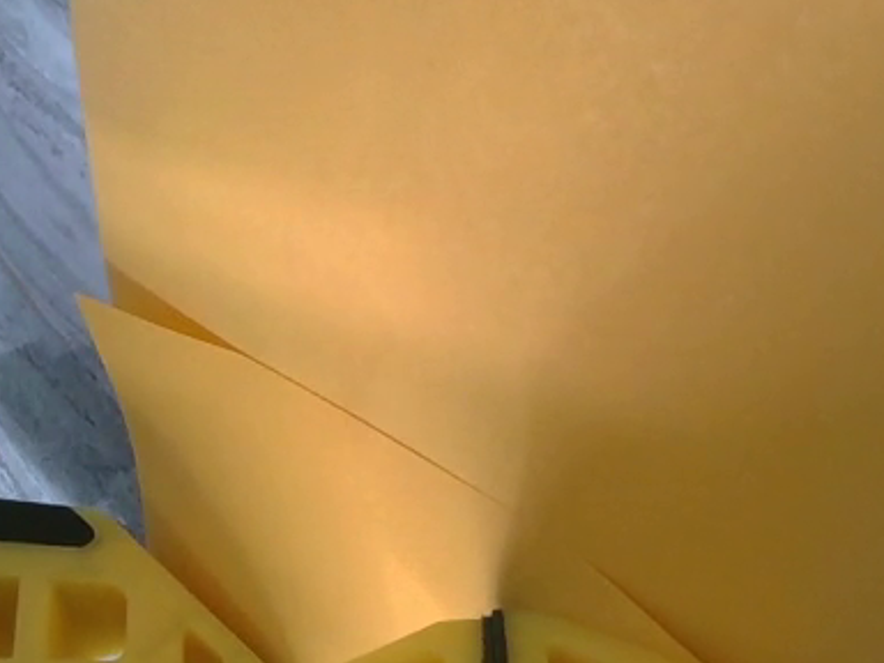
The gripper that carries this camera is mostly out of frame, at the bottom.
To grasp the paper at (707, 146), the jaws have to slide right.
